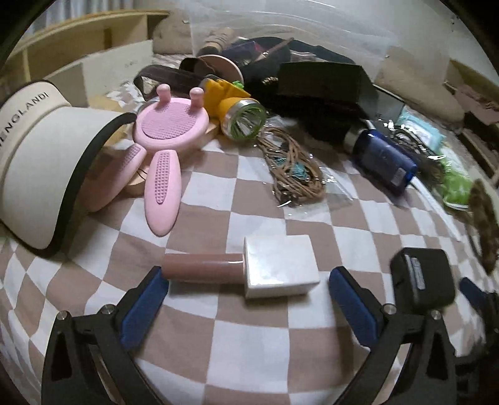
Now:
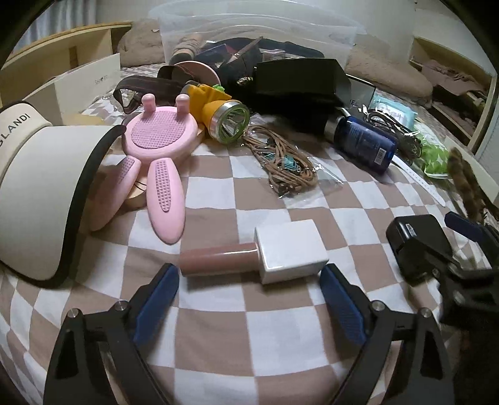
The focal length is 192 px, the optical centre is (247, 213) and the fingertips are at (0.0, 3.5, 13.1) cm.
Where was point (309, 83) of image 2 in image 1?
[332, 88]
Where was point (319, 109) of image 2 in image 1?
[339, 118]
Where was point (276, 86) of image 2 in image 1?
[297, 88]
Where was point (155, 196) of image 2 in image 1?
[152, 186]
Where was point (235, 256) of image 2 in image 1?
[219, 266]
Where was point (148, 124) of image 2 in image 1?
[160, 114]
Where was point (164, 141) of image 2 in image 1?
[172, 132]
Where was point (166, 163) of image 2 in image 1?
[169, 155]
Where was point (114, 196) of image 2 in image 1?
[115, 180]
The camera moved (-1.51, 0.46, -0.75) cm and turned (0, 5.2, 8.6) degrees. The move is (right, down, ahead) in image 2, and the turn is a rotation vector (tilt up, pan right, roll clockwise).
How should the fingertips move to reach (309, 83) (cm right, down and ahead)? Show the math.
Same point in image 1: (332, 88)
Lens distortion: significant, but it mostly cancels in the depth
Without the rotation = (332, 88) rotated by (0, -5.2, -8.6) degrees = (293, 82)
Shift in x = 293 - 309 = -16 px
Pixels from centre = 293 - 247 = 46 px
Depth = (focal length × move right - pixels from centre × move ahead) / shift = (192 × (-1.51) - 46 × (-0.75)) / (-16) = (-289.92 - (-34.5)) / (-16) = -255.42 / (-16) = 16.0 cm
Right of the camera ≈ 6.5 cm
Down from the camera ≈ -13.8 cm
From the fingertips = (right, down, depth) - fingertips = (6.5, -13.8, 16.0) - (0.0, 3.5, 13.1) = (6.5, -17.3, 2.9) cm
If I closed now, would that point be between the fingertips? no
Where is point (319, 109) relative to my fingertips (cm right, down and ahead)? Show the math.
Same point in image 1: (339, 118)
Lens distortion: too large to triangulate
Depth ≈ 20.8 cm
Right of the camera ≈ 9.2 cm
Down from the camera ≈ -13.4 cm
From the fingertips = (right, down, depth) - fingertips = (9.2, -13.4, 20.8) - (0.0, 3.5, 13.1) = (9.2, -16.9, 7.7) cm
If I closed now, would that point be between the fingertips? no
